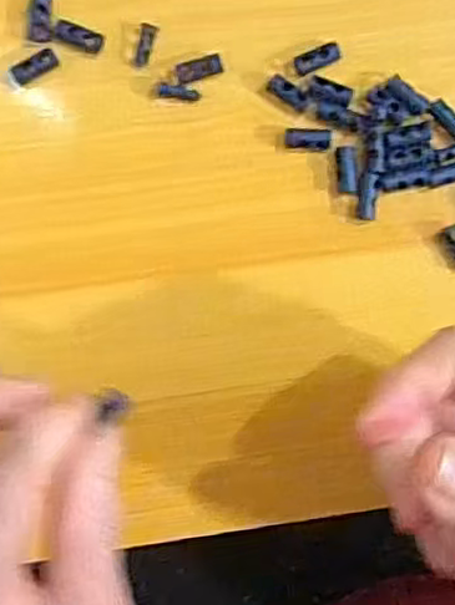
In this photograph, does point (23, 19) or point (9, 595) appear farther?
point (23, 19)

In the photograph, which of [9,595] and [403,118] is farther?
[403,118]

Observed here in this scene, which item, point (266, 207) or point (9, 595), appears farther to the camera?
point (266, 207)

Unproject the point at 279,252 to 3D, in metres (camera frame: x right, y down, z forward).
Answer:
(0.021, -0.020, 0.315)

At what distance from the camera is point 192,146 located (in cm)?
31.5

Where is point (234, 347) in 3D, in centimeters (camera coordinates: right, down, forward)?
(0.3, 1.8, 31.6)

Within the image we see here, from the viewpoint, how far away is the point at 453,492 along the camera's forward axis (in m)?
0.210

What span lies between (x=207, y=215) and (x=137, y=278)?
0.121 feet

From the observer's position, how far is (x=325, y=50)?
307 mm

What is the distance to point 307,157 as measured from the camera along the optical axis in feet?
1.021

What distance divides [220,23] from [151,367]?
0.139m

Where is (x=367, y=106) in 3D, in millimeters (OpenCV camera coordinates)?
(55, -77, 309)

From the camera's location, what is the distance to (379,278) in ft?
1.023

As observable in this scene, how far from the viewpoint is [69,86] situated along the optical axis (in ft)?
1.027

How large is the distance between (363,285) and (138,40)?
13.0 centimetres

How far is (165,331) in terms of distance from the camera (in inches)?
12.56

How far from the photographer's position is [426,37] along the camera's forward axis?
1.023 ft

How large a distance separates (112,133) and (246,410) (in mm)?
120

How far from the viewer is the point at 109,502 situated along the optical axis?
0.801 feet

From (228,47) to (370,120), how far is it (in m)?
0.063
